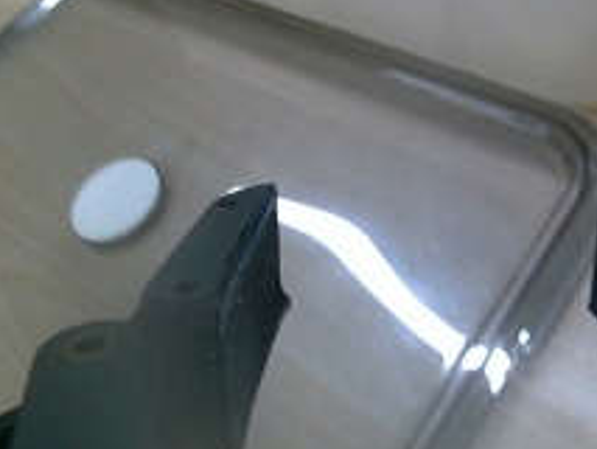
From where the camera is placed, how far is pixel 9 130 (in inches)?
11.25

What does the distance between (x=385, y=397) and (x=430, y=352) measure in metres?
0.017

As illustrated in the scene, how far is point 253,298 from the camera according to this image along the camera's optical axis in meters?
0.086

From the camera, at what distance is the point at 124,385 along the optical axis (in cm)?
6.4

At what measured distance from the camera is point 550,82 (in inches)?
7.15

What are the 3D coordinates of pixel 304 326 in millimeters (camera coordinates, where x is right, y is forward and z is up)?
(2, 185, -30)

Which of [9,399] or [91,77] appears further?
[91,77]

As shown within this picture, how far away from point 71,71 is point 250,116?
0.105m

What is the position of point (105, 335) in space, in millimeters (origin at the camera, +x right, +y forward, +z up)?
(-21, 72, -12)

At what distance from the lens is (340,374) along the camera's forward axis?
174mm

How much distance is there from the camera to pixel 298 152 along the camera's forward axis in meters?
0.221

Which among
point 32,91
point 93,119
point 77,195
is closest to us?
point 77,195

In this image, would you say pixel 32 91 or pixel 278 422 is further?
pixel 32 91

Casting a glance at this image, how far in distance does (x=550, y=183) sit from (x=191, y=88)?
5.94 inches

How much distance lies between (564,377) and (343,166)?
99 millimetres

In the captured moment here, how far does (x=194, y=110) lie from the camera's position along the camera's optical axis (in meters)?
0.251

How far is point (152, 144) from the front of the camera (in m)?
0.249

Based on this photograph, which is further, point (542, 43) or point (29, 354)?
point (29, 354)

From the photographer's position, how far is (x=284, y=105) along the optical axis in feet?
0.772

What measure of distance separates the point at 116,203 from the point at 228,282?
16.3cm

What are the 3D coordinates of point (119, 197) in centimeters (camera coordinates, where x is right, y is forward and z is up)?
(-6.4, 23.0, 1.0)

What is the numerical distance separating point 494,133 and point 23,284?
174 mm

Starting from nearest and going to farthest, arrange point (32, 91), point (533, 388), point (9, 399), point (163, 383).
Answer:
point (163, 383), point (533, 388), point (9, 399), point (32, 91)
